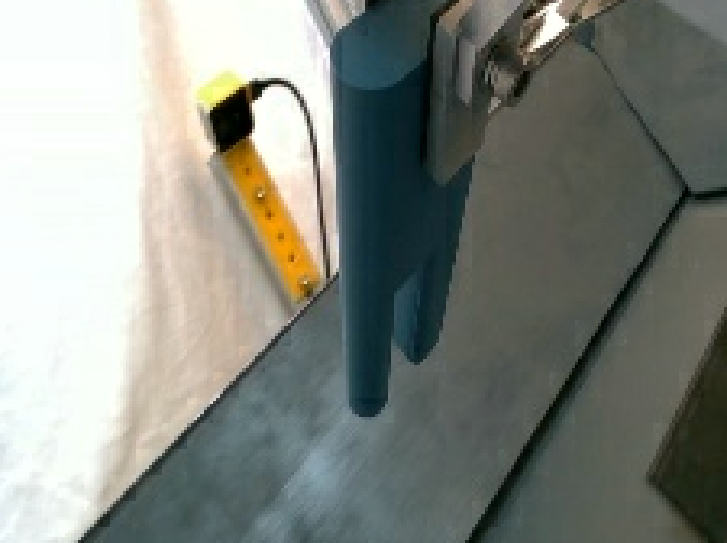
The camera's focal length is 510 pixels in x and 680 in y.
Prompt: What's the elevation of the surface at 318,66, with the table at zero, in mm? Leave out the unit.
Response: 290

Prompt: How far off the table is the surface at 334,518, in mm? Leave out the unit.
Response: 63

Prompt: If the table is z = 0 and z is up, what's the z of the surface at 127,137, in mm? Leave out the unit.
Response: 338

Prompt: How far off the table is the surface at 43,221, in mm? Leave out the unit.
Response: 324

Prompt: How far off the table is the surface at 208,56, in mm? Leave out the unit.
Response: 354

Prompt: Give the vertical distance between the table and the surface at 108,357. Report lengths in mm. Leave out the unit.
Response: 217

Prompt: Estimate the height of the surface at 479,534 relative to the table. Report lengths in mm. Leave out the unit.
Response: 0

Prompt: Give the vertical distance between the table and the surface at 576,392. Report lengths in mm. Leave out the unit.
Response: 0

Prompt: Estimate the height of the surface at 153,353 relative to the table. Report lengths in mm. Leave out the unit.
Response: 196

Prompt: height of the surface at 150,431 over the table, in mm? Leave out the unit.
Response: 156

